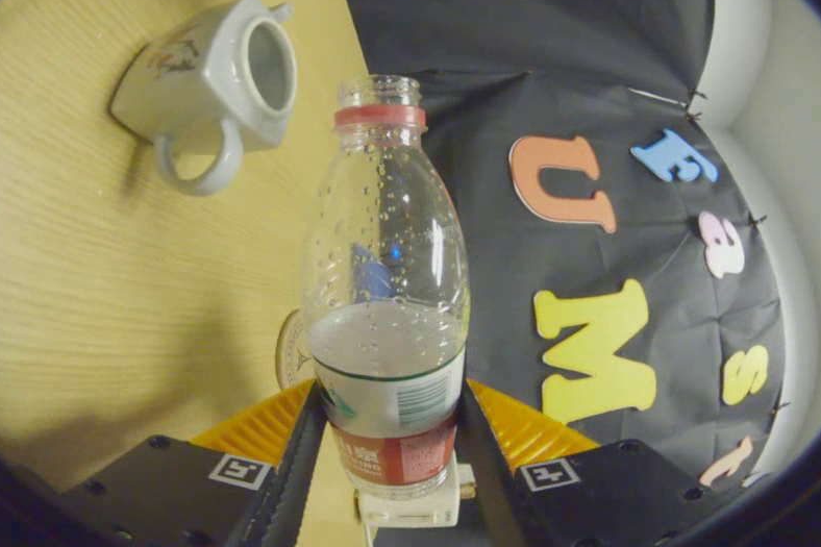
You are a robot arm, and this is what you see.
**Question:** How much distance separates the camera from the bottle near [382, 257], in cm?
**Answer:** 10.3cm

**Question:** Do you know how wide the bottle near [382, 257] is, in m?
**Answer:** 0.055m

